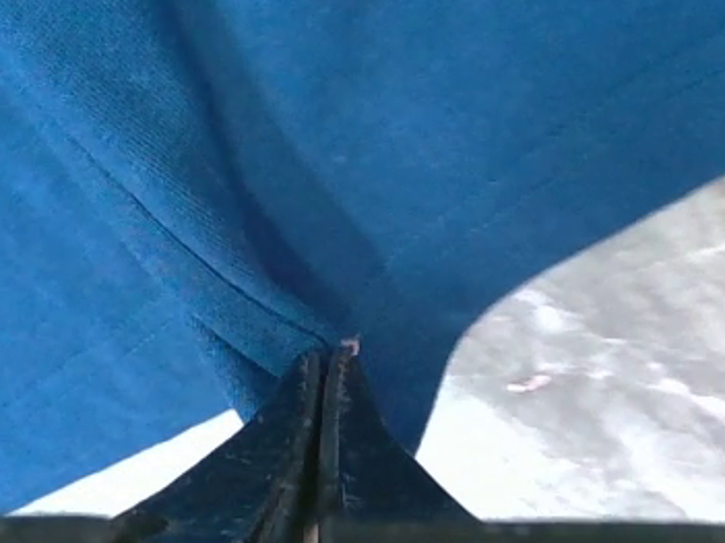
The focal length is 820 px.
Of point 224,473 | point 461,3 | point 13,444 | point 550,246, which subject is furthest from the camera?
point 13,444

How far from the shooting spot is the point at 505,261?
169mm

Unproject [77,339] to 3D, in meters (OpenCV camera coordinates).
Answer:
(-0.069, 0.016, 0.195)

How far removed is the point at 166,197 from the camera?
0.156 m

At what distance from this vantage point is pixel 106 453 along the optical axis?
0.716 ft

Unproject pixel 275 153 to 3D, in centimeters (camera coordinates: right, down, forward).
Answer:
(-1.7, -2.3, 16.1)

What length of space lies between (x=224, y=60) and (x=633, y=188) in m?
0.081

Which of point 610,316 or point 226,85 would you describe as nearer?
point 226,85

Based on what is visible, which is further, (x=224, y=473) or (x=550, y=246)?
(x=550, y=246)

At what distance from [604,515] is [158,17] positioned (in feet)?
0.552

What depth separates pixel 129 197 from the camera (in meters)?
0.159

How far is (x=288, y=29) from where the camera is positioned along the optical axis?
5.76 inches

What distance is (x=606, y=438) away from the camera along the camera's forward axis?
20.1 centimetres

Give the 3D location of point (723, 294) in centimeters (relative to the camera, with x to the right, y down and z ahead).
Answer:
(7.6, 0.5, 17.1)

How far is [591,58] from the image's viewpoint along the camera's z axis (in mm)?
144

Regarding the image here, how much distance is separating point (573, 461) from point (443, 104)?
104 millimetres

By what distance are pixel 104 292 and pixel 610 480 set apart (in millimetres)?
135

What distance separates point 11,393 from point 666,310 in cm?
16.2

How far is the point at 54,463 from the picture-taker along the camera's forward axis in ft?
0.731

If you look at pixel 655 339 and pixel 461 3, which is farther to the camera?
pixel 655 339

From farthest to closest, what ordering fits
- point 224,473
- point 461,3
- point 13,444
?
point 13,444 → point 461,3 → point 224,473

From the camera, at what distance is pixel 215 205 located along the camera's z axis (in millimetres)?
160

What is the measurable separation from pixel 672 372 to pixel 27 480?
6.89 inches
